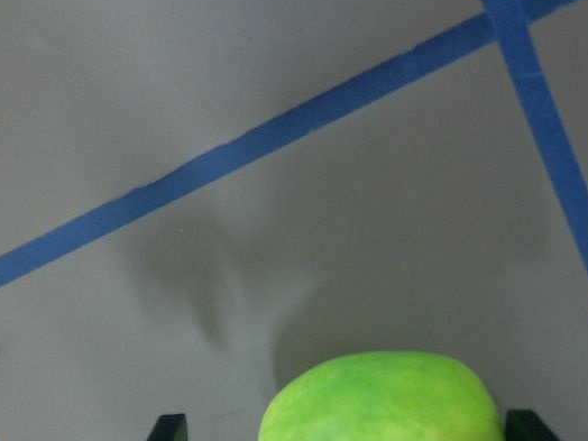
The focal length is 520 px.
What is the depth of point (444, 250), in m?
0.178
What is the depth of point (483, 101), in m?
0.168
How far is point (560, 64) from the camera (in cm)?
16.5
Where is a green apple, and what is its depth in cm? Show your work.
Position in the image: (373, 428)
Edge pixels: (260, 427), (502, 427)
Size in pixels = 502 - 260 = 242 px
True size ~ 6.8 cm
Distance from the camera = focal length * true size / size in pixels = 520 * 6.8 / 242 = 14.6 cm
